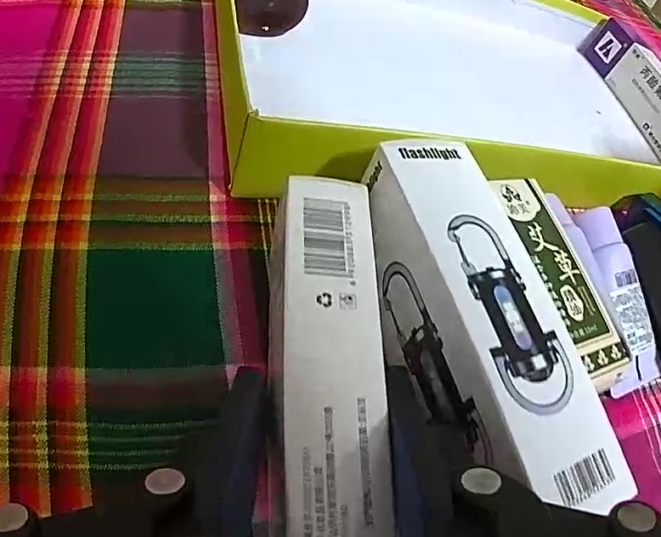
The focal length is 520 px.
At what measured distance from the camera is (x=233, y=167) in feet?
0.502

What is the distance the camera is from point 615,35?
0.284 metres

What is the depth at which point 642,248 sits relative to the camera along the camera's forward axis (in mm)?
182

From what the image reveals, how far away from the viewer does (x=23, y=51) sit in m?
0.172

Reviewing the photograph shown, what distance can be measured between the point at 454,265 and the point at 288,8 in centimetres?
14.4

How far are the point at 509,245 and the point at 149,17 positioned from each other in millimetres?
182

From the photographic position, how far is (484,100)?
0.230 meters

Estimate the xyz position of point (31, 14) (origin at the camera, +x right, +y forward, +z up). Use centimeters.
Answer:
(-13.4, 18.5, 11.2)

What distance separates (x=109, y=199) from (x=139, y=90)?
0.053 meters

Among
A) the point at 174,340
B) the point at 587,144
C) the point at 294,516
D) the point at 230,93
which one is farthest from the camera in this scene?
the point at 587,144

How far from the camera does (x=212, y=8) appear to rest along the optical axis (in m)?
0.219

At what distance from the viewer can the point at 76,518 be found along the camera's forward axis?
0.231 ft

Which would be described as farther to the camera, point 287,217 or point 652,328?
point 652,328

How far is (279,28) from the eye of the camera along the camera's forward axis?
208 millimetres

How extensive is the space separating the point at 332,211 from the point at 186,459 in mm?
69

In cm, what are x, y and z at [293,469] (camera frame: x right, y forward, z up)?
(-0.7, 9.1, -3.7)

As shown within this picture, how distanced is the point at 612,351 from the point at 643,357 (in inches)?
2.21

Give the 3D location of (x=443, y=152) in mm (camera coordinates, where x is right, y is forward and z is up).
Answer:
(31, 139, 32)

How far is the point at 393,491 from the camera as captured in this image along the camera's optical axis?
0.299 ft

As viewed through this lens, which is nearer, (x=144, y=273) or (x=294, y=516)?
(x=294, y=516)

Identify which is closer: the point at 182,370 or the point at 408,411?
the point at 408,411

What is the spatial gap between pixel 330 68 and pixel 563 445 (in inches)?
6.77

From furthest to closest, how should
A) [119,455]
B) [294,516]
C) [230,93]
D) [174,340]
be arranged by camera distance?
[230,93], [174,340], [119,455], [294,516]
